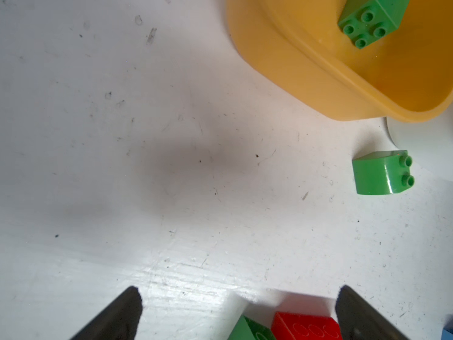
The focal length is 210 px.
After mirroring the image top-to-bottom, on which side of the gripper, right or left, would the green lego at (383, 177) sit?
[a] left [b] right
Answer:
[b] right
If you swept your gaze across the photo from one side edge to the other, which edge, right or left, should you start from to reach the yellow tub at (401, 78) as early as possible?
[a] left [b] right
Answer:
[b] right
